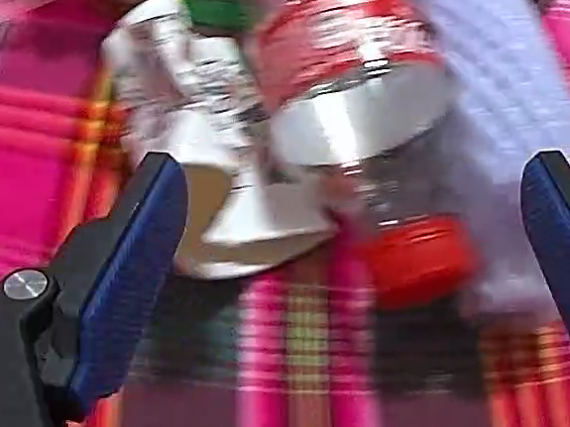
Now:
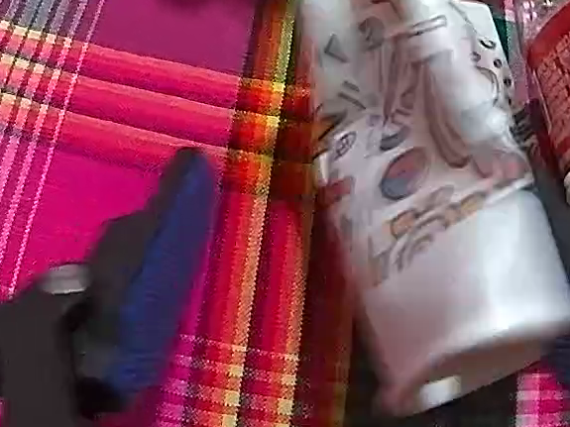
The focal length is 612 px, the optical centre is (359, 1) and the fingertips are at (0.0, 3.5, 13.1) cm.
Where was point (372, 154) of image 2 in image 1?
[145, 136]
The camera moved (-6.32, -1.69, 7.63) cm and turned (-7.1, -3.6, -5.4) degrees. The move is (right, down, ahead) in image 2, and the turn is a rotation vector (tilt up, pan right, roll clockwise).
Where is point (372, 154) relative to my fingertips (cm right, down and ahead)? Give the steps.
Match in image 1: (145, 136)
Lens distortion: too large to triangulate
Estimated depth ≈ 9.9 cm
Right of the camera = (x - centre x) × depth / focal length = (372 - 359) × 9.9 / 612 = 0.2 cm
Down from the camera = (y - centre y) × depth / focal length = (154 - 1) × 9.9 / 612 = 2.5 cm
From the fingertips = (right, down, depth) - fingertips = (0.2, 2.5, 9.9) - (0.0, 3.5, 13.1) = (0.2, -1.0, -3.2) cm
If I closed now, would that point be between the fingertips? maybe
